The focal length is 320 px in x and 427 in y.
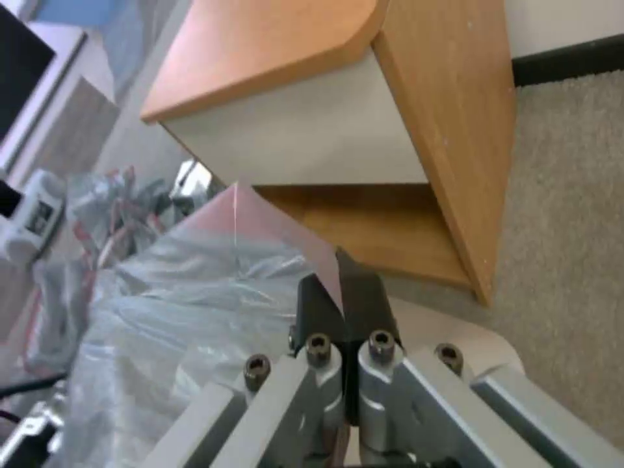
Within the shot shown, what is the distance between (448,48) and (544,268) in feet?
1.144

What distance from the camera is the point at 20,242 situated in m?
1.999

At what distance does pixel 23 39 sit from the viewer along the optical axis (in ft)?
14.872

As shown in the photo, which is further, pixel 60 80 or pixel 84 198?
pixel 60 80

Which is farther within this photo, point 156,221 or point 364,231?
point 156,221

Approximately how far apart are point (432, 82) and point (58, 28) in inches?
251.80

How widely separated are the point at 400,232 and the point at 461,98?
25.3 centimetres

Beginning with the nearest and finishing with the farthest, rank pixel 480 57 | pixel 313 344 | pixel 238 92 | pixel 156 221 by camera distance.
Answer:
1. pixel 313 344
2. pixel 238 92
3. pixel 480 57
4. pixel 156 221

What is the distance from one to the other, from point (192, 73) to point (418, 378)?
15.86 inches

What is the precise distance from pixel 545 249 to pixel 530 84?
27.0 cm

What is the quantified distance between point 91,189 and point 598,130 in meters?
1.419

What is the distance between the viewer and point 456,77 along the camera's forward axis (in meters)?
0.347

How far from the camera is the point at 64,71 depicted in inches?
193.55

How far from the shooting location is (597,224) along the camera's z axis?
19.26 inches

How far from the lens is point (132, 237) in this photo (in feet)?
3.428

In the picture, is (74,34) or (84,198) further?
(74,34)

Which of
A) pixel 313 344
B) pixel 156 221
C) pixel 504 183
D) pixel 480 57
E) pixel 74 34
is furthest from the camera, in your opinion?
pixel 74 34

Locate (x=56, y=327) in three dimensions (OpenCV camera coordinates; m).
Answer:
(-0.719, 0.191, 0.882)

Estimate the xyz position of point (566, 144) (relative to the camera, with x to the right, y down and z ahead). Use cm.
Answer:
(45.0, -12.3, 55.2)

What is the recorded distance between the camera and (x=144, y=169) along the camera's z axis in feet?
5.440

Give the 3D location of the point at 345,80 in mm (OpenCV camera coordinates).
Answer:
(29, -104, 277)

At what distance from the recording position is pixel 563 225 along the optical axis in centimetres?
51.3

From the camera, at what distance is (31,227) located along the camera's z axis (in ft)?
6.645
